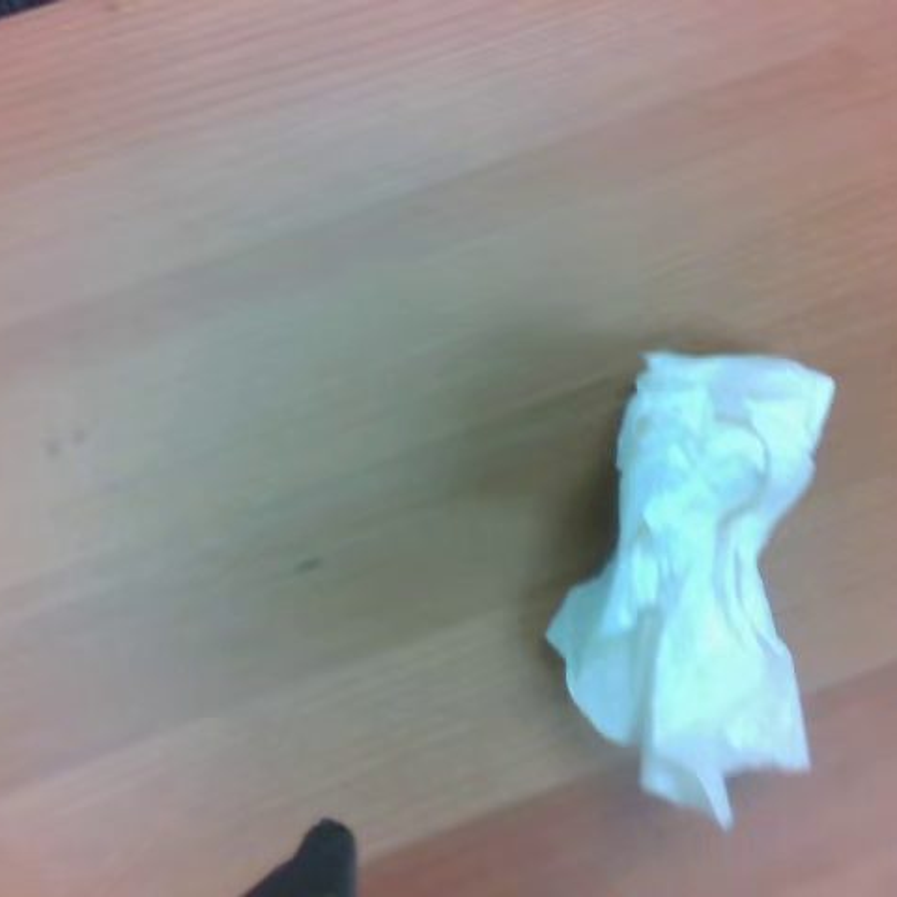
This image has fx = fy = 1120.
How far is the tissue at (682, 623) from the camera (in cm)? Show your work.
True size: about 8.9 cm
Endpoints: (670, 800), (701, 357)
Size in the image = sqrt((701 - 670)^2 + (800 - 357)^2) = 444 px
Depth = focal length * true size / size in the image = 1120 * 8.9 / 444 = 22.5 cm
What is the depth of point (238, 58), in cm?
23.8
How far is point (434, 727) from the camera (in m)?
0.246
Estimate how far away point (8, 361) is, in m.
0.233
